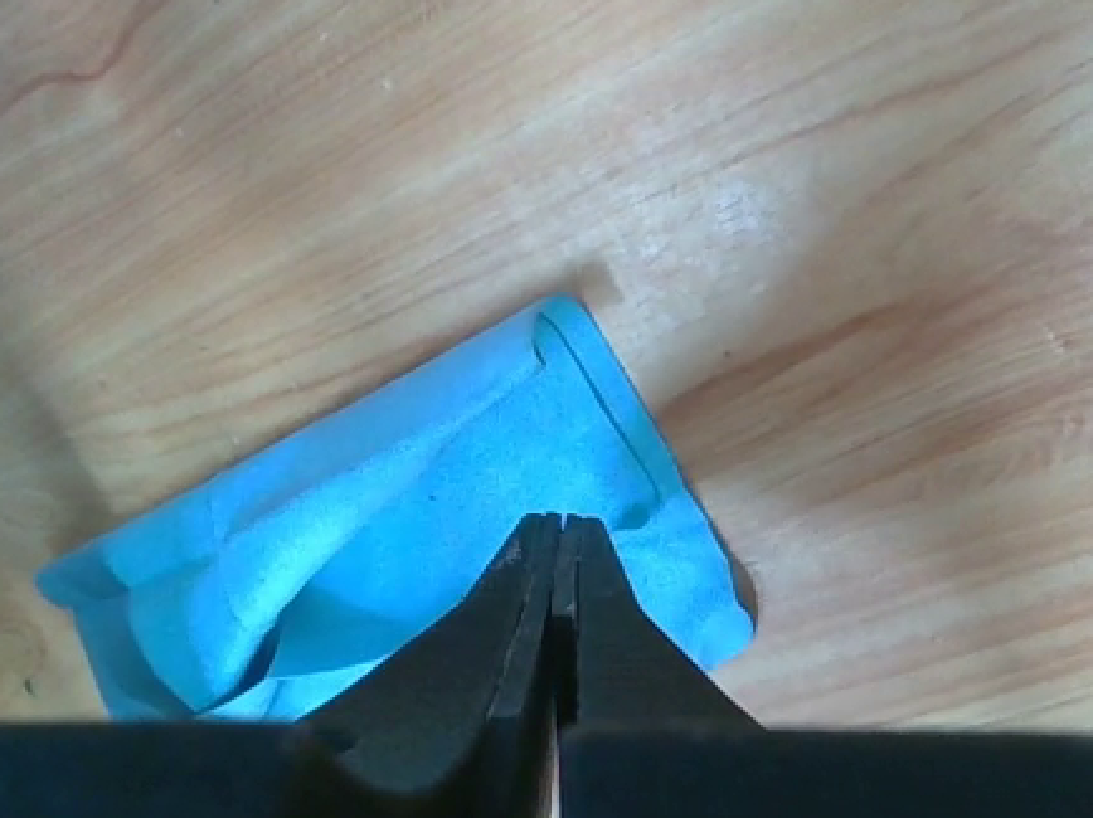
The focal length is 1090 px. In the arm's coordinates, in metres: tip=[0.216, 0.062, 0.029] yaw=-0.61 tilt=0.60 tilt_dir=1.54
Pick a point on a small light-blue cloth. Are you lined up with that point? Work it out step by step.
Small light-blue cloth: pixel (265, 587)
Going straight down, the gripper lands at: (604, 501)
Offset right in the picture ≈ -0.059 m
Offset up in the picture ≈ -0.024 m
Picture right, in the arm's axes = (cos(yaw), sin(yaw)) = (cos(-0.61), sin(-0.61)) = (0.820, -0.573)
Picture up, in the arm's axes = (-sin(yaw), cos(yaw)) = (0.573, 0.820)
Move = offset right × picture right + offset up × picture up = -0.059 × (0.820, -0.573) + (-0.024) × (0.573, 0.820) = (-0.062, 0.014) m
New position = tip + move = (0.216, 0.062) + (-0.062, 0.014) = (0.154, 0.076) m
Distance to move = √((-0.062)² + 0.014²) = 0.064 m
Lined up (within 0.02 m)? 0.064 ≥ 0.02, so no
